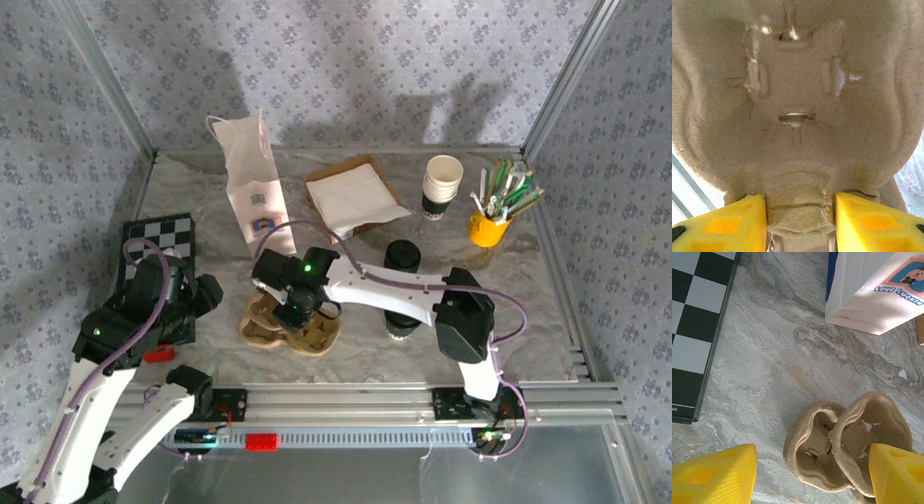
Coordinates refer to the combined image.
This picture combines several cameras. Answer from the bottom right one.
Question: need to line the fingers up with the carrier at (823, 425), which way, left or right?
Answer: Right

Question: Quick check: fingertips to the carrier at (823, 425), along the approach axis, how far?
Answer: 7.0 in

